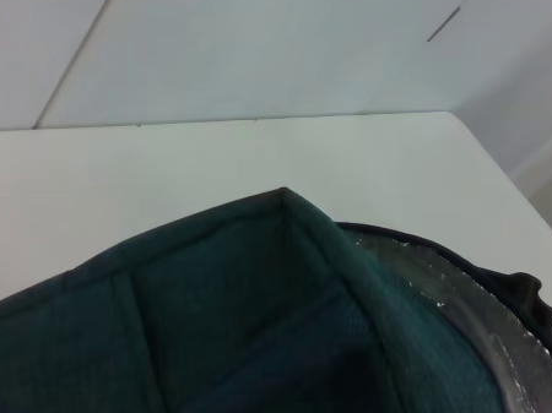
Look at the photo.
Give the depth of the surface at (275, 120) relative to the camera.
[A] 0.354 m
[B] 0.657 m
[B]
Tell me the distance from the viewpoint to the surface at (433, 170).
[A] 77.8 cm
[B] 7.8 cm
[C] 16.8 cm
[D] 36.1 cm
[A]
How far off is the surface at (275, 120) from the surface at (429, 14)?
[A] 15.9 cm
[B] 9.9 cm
[A]
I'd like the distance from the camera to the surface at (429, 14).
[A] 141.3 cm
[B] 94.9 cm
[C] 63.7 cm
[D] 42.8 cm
[C]
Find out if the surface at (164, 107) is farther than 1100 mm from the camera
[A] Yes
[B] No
[B]
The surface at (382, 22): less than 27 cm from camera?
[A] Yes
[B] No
[B]
